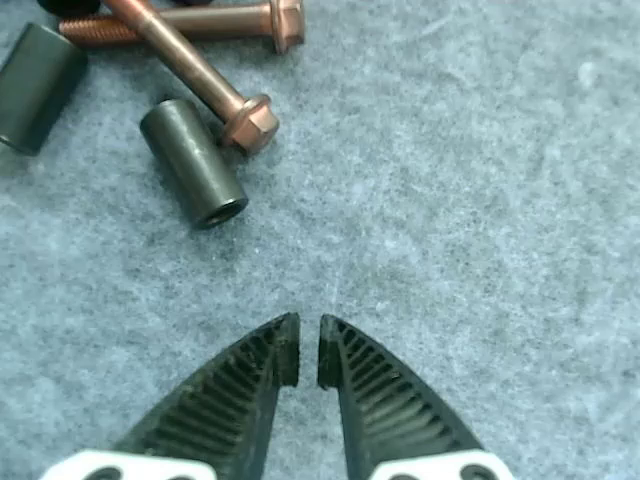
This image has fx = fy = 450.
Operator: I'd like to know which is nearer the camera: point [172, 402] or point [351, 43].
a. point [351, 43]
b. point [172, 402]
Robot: b
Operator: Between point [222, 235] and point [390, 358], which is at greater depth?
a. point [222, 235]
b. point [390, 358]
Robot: a
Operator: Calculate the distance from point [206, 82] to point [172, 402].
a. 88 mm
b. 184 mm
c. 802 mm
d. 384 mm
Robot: a
